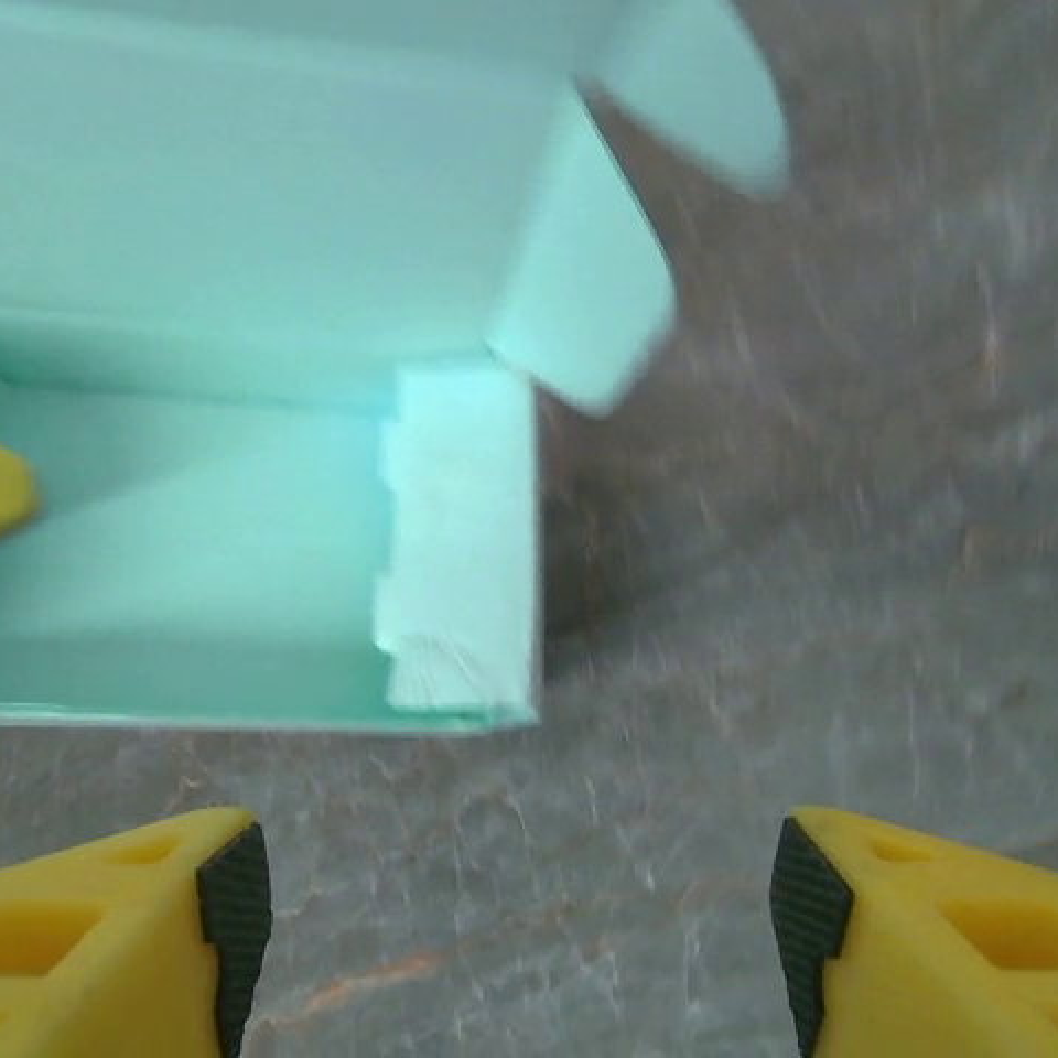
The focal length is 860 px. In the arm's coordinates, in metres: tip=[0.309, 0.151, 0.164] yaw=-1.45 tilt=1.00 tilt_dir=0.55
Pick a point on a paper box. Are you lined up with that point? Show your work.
Paper box: pixel (254, 263)
Spot straight below the gripper: (847, 877)
Offset right in the image ≈ -0.085 m
Offset up in the image ≈ 0.132 m
Image right, in the arm's axes = (cos(yaw), sin(yaw)) = (cos(-1.45), sin(-1.45)) = (0.121, -0.993)
Image up, in the arm's axes = (-sin(yaw), cos(yaw)) = (0.993, 0.121)
Move = offset right · image right + offset up · image up = -0.085 · (0.121, -0.993) + 0.132 · (0.993, 0.121) = (0.121, 0.100) m
Target = tip + move = (0.309, 0.151) + (0.121, 0.100) = (0.430, 0.251) m
Length of the move = √(0.121² + 0.100²) = 0.157 m
Lined up (within 0.02 m)? 0.157 ≥ 0.02, so no
